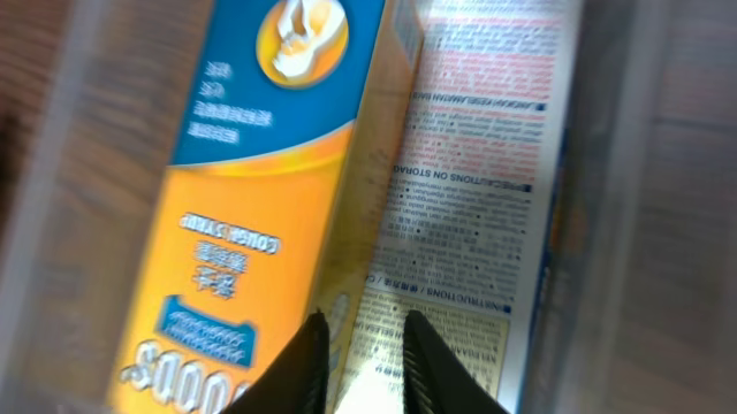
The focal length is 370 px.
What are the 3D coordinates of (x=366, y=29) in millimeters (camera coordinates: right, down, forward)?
(0, -44, 93)

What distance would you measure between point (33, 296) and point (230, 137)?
19.7cm

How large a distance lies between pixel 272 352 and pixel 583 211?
11.6cm

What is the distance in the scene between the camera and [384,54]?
0.327 ft

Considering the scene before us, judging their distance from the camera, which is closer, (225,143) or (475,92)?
(225,143)

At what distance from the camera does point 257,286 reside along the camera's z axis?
0.09m

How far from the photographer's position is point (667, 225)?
0.13 meters

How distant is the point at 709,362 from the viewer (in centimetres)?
12.6

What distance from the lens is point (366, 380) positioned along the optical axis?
12.7 cm

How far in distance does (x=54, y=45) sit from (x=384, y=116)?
23.3cm

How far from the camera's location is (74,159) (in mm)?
210

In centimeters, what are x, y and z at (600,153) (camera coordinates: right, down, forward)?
(8.6, -1.9, 13.6)

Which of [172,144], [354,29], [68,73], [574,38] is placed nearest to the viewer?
[354,29]

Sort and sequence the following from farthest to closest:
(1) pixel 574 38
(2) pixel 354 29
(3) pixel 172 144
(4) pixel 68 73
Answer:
(4) pixel 68 73 → (3) pixel 172 144 → (1) pixel 574 38 → (2) pixel 354 29

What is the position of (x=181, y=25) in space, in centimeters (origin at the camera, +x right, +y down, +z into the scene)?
(-9.9, -9.7, 19.9)

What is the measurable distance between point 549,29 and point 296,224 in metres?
0.11

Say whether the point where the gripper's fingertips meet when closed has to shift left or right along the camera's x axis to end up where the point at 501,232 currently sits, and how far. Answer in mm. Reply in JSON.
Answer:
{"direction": "right", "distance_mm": 44}

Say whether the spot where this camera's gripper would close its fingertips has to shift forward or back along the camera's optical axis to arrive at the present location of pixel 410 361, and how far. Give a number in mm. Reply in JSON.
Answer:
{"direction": "back", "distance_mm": 17}

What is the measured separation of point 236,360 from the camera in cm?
9.3

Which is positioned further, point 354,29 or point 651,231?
point 651,231

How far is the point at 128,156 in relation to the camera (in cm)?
20.0

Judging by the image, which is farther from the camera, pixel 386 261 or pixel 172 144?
pixel 172 144

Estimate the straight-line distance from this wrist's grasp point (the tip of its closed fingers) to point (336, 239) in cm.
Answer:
2.7

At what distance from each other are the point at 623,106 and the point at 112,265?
245mm

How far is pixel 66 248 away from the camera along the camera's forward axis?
0.673 feet

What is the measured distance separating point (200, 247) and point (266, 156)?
1.19 inches

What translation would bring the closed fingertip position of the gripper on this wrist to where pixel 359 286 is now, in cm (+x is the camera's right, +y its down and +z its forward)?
(-0.2, -0.8, 3.0)
